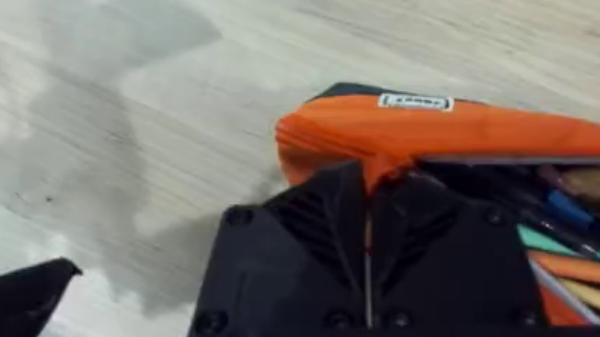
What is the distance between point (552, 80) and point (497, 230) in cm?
19.1

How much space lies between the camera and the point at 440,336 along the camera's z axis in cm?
9.9

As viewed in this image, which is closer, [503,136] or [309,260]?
[309,260]

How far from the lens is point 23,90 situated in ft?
1.13

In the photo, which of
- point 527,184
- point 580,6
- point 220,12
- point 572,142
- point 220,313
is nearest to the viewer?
point 220,313

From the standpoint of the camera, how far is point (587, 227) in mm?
240

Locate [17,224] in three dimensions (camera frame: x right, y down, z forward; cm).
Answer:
(-16.9, 3.3, 34.1)

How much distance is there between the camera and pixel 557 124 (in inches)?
8.25

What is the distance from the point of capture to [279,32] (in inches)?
12.38

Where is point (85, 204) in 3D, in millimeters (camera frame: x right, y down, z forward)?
(-127, 21, 333)

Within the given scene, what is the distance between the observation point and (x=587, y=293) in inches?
9.76

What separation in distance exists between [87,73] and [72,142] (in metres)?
0.04

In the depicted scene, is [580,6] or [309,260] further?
[580,6]

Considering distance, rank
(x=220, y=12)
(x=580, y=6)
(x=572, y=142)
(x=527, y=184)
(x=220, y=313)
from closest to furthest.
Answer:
1. (x=220, y=313)
2. (x=572, y=142)
3. (x=527, y=184)
4. (x=580, y=6)
5. (x=220, y=12)

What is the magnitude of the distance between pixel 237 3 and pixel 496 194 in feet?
0.62

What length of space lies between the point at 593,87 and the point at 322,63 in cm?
15.7

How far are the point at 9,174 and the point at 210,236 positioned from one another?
13.2 cm

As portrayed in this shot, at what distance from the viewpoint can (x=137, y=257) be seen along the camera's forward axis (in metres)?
0.33

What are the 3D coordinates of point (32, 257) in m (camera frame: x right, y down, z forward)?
(-0.159, 0.053, 0.339)

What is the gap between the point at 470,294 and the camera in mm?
112

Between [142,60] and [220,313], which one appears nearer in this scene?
[220,313]

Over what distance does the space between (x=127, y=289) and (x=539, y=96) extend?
0.869 ft

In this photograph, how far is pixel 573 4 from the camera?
11.06 inches
